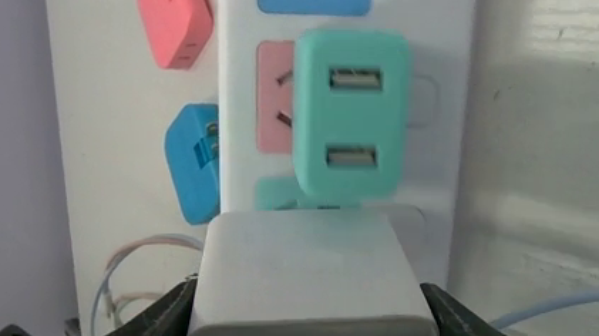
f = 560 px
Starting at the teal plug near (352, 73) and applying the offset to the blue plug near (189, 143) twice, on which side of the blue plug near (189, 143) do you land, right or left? Left
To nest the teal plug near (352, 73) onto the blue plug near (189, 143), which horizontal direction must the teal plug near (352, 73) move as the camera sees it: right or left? Left
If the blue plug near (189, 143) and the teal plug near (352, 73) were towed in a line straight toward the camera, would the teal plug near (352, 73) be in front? Yes
